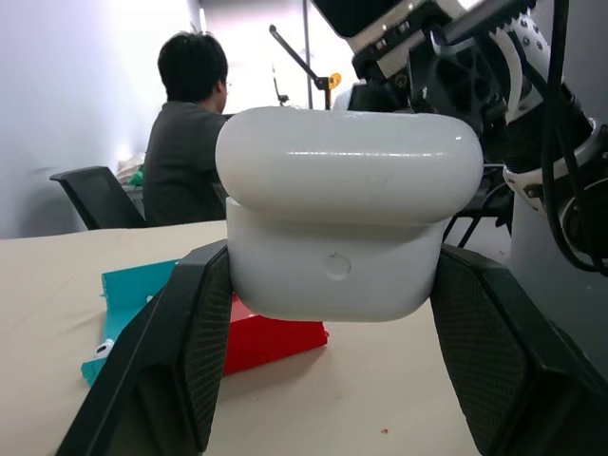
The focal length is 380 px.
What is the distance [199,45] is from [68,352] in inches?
36.40

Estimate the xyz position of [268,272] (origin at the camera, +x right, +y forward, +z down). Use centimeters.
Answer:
(-0.8, 8.7, 1.0)

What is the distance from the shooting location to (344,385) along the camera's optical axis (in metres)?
0.270

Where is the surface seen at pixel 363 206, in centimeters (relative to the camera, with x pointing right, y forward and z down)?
(1.2, 7.5, -0.5)

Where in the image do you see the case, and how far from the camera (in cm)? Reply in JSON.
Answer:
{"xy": [347, 214], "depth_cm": 7.7}

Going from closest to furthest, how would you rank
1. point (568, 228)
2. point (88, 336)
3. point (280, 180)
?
1. point (280, 180)
2. point (568, 228)
3. point (88, 336)

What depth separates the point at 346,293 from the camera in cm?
8.7

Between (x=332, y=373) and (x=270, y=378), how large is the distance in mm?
47

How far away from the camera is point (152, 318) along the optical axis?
6.5 centimetres

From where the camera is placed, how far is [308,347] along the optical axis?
304mm

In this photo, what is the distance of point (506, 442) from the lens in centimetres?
6.4

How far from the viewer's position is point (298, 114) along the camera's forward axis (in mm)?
78

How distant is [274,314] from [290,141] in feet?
0.141

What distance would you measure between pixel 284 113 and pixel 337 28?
0.108 meters

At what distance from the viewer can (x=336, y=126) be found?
3.01 inches

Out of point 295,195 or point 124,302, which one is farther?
point 124,302

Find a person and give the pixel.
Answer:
(185, 142)

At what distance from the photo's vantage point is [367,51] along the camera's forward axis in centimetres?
16.8
